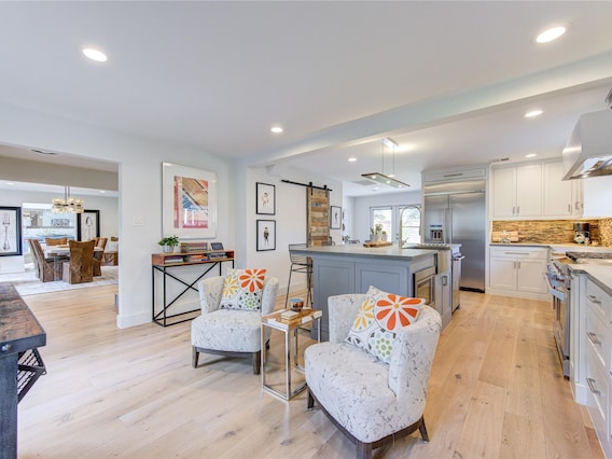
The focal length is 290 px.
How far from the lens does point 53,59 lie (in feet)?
6.42

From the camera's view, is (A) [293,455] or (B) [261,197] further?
(B) [261,197]

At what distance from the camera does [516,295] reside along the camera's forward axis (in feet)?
16.5

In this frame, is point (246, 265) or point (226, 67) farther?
point (246, 265)

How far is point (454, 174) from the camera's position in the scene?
5562 mm

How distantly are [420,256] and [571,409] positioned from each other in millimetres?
1417

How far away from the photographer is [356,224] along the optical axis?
415 inches

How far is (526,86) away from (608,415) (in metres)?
2.18

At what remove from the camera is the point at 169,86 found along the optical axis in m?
2.38

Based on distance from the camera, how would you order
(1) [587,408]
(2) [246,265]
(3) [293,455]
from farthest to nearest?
(2) [246,265] > (1) [587,408] > (3) [293,455]

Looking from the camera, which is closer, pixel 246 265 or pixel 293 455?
pixel 293 455

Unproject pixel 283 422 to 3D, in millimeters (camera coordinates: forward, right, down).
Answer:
(1817, -142, 1214)

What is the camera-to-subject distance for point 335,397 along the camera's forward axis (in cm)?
155

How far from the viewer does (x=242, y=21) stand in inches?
64.9

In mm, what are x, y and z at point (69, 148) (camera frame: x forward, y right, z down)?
(3062, -2572, -883)

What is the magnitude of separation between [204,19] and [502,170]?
17.9ft

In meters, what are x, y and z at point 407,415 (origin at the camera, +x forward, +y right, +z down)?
(1.54, 0.53, 0.97)

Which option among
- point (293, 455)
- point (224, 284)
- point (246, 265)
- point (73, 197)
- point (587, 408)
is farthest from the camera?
point (73, 197)

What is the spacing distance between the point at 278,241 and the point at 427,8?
4169 mm

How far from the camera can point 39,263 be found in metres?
6.41

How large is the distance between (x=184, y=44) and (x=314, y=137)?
2058mm

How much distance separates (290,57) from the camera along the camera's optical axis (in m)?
2.01

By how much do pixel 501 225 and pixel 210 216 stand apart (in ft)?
17.1
